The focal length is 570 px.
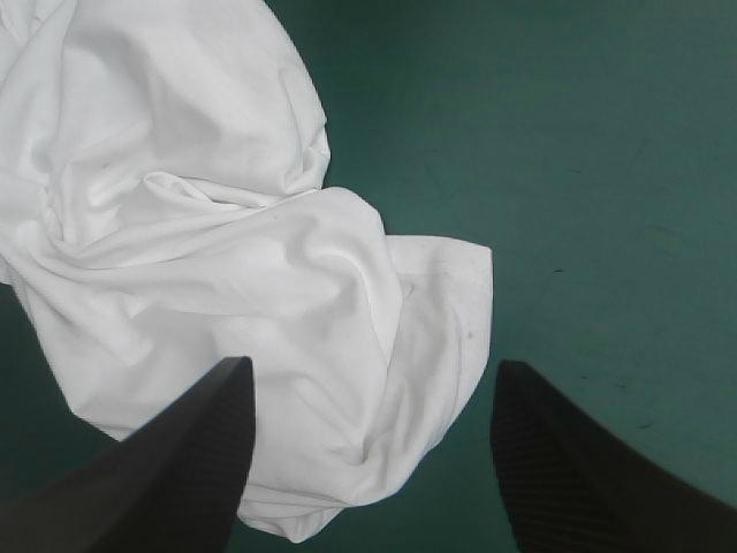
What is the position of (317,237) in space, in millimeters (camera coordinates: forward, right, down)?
(318, -28, -7)

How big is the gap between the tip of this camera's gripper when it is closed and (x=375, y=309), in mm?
192

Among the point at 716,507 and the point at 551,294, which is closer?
the point at 716,507

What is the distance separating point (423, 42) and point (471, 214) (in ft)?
0.339

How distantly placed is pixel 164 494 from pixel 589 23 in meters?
0.324

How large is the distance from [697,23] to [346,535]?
0.338 meters

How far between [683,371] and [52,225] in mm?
355

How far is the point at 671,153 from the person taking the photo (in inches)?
12.02

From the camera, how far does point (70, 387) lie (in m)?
0.331

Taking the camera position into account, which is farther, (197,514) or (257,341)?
(257,341)

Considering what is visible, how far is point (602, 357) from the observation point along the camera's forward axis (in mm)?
305

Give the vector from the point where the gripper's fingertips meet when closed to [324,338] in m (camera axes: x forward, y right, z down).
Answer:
(0.180, -0.024, 0.015)

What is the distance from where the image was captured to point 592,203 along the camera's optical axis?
309 millimetres

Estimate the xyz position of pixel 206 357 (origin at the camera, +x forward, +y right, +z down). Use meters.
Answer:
(0.311, -0.087, 0.059)

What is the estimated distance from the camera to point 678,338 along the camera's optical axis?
300 mm

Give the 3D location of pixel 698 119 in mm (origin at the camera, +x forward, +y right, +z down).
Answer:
(305, 176, -69)

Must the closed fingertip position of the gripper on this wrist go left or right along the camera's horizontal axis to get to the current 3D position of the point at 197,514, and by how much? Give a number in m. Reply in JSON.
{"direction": "left", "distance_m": 0.027}

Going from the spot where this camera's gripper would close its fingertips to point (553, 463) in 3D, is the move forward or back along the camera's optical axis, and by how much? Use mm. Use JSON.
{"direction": "back", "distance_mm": 34}

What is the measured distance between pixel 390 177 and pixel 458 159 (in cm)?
4.0

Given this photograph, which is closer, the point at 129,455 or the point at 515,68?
the point at 129,455

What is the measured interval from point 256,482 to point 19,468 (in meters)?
0.180

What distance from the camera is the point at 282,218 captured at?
0.320 metres

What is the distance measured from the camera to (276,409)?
11.09 inches

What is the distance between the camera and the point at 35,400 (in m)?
0.361

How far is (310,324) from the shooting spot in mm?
307
